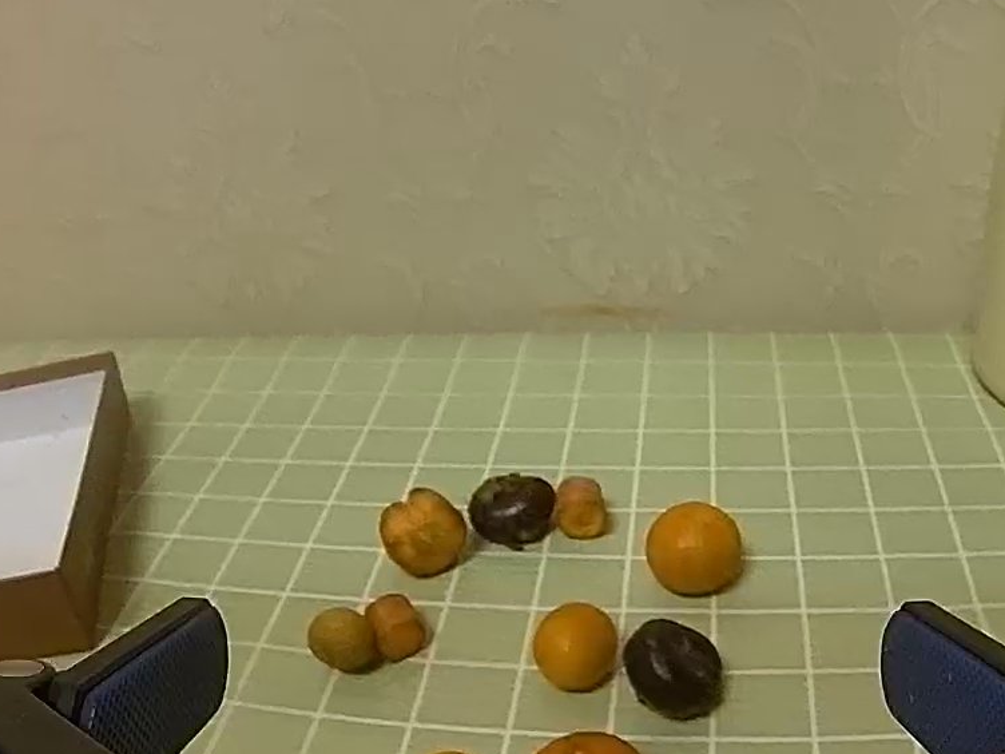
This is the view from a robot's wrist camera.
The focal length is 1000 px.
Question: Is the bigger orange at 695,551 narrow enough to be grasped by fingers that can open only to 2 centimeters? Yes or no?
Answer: No

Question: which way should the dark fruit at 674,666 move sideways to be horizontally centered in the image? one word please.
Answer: Left

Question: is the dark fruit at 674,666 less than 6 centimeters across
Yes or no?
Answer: Yes

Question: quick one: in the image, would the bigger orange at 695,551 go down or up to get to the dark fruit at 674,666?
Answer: Down

